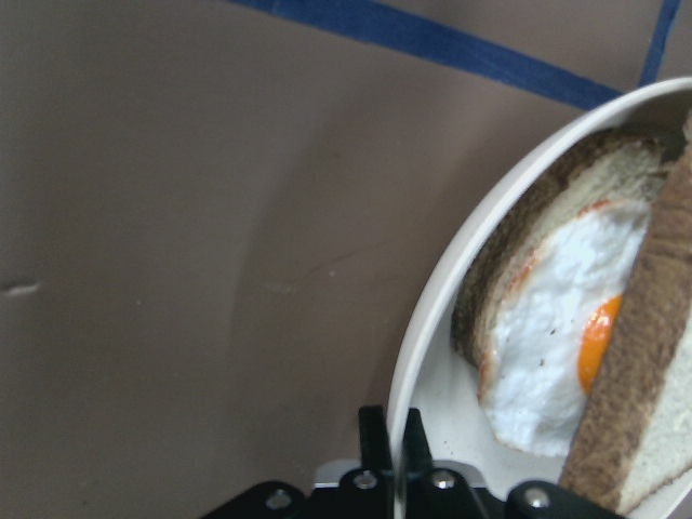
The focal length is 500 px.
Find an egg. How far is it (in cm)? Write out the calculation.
Pixel: (558, 308)
Endpoints: (512, 447), (593, 206)
Apparent span = √((593 − 512)² + (447 − 206)²) = 254 px
Actual span ≈ 8.2 cm
Depth = focal length × actual span ÷ apparent span = 500 × 8.2 ÷ 254 = 16.1 cm
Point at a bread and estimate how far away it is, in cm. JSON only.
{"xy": [633, 440], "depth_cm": 14.1}
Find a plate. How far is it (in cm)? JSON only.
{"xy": [434, 381], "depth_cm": 16.6}
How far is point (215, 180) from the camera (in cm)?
13.3
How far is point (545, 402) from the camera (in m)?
0.16
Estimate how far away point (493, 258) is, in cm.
15.5
